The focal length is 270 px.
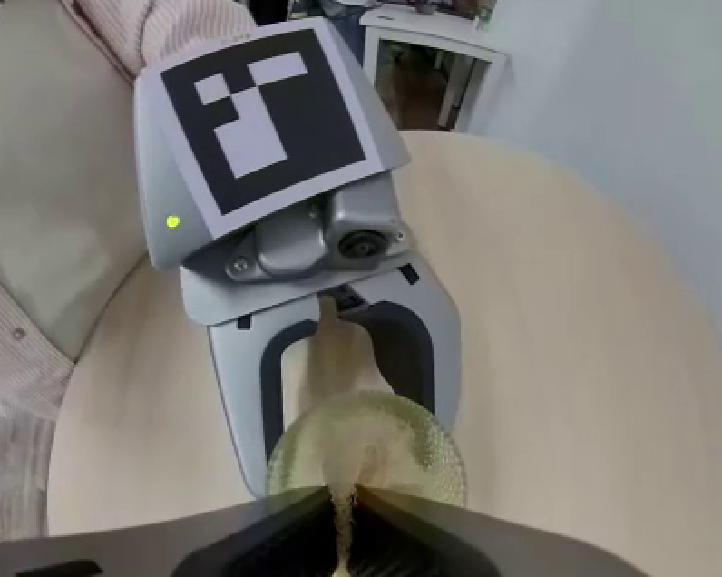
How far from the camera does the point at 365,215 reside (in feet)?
0.299

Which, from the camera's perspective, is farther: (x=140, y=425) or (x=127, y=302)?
(x=127, y=302)

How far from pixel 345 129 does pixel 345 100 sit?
0.011 m

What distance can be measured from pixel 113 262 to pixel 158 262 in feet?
0.696

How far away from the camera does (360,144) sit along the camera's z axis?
88mm

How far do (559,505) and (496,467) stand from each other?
7.8 centimetres

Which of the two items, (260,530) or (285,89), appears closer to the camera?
(260,530)

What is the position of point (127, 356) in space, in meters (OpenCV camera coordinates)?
(-0.207, 0.052, 0.191)

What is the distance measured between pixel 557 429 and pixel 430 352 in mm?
172

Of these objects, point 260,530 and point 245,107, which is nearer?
point 260,530

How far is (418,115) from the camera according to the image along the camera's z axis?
1.795 metres

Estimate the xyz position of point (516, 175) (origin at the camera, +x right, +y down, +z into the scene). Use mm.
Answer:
(223, -170, 370)

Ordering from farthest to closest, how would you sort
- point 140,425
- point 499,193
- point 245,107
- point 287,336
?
point 499,193 > point 140,425 > point 287,336 > point 245,107

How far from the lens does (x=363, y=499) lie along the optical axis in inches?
3.13

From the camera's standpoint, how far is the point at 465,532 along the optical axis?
0.054 m

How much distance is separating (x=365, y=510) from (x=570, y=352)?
255 mm

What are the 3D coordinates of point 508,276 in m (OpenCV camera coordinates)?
(0.150, -0.016, 0.265)

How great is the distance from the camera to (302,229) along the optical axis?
0.101m

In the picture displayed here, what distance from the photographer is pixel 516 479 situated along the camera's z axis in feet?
0.542

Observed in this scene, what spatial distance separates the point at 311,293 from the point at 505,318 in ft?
0.656

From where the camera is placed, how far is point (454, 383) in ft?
0.433

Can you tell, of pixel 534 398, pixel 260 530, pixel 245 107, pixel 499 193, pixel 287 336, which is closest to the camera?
pixel 260 530

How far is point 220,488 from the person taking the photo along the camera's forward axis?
0.484 feet
